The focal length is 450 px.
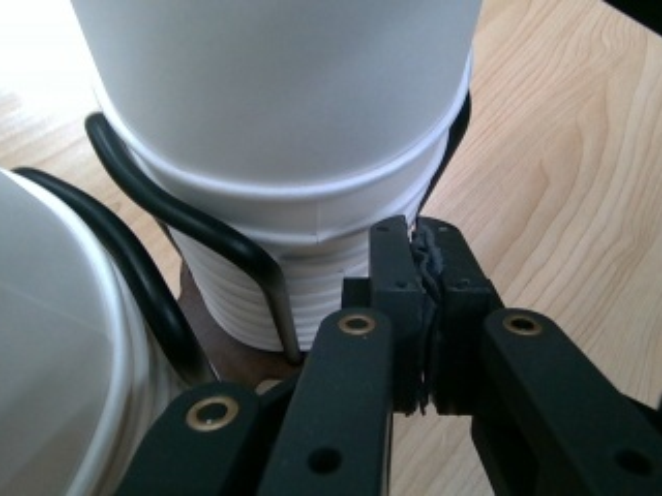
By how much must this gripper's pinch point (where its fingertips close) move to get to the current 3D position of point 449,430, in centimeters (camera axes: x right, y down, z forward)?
(3.7, 8.0, 9.5)

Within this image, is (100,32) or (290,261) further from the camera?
(290,261)

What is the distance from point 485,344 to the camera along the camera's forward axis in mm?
72

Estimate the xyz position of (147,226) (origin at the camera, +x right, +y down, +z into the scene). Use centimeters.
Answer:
(-9.5, -1.1, 24.1)

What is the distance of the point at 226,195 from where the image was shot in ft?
0.31

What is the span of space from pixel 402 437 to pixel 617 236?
0.18 meters

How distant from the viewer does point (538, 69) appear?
1.061ft

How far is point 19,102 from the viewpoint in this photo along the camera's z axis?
273 millimetres

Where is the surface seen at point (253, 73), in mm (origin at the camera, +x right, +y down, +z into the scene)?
(-12, -28, 72)

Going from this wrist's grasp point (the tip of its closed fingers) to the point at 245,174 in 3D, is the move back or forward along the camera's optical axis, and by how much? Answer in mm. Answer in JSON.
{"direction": "back", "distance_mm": 20}

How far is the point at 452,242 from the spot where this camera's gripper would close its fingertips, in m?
0.02

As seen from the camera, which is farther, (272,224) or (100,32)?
(272,224)

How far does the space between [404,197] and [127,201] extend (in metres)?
0.20

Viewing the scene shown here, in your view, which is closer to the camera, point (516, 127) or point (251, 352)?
point (251, 352)

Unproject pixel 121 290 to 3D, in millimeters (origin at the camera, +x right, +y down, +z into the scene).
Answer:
(-41, 8, 90)

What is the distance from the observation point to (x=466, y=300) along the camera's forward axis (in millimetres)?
78

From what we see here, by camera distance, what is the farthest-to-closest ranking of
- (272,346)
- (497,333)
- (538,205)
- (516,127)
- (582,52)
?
(582,52), (516,127), (538,205), (272,346), (497,333)

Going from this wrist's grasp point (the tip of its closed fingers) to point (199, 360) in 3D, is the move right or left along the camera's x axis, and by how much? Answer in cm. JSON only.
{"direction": "left", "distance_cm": 4.8}

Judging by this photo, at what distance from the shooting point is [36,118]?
0.881 ft

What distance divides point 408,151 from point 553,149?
0.771ft

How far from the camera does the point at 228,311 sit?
173 millimetres

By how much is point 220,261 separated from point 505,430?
8.2 centimetres

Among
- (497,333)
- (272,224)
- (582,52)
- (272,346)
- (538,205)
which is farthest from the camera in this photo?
(582,52)

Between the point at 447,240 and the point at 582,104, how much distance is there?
0.933 feet

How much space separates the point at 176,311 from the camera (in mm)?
97

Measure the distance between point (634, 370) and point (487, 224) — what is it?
0.361ft

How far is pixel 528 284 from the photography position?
0.24m
